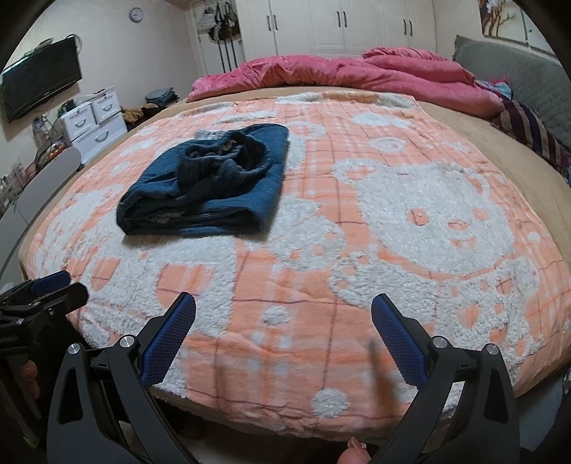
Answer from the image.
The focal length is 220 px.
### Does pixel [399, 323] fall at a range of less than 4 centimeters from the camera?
no

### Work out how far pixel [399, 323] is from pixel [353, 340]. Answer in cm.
about 5.4 centimeters

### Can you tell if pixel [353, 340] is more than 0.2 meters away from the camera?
no

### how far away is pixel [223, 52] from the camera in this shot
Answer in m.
about 2.346 meters

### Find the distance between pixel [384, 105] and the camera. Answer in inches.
about 19.3 inches

